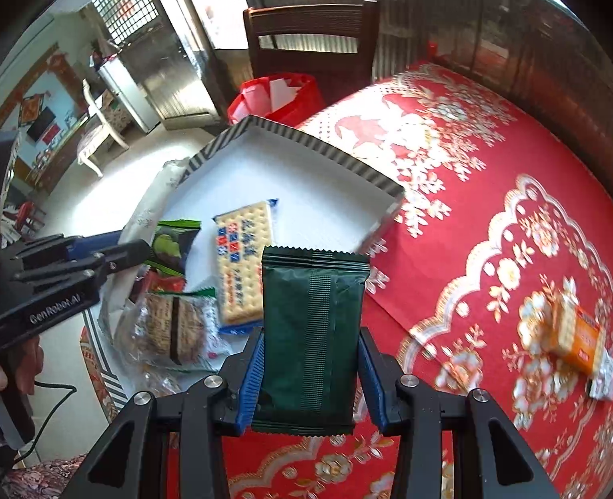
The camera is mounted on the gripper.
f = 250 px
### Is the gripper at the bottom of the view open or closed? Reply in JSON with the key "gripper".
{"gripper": "closed"}

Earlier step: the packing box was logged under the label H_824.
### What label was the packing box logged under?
The packing box was logged under the label H_824.

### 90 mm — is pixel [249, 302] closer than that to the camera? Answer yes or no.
no

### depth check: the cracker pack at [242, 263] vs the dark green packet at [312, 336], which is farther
the cracker pack

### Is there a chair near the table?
Yes, a dark wooden chair stands at the far side of the table.

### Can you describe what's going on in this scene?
A black gripper is holding a dark green packet above a table covered with a red floral cloth. Beside it is a white box with striped edges containing several packaged items, and another gripper-like device reaches in from the left. A wooden chair and a bright red bag are visible behind the table.

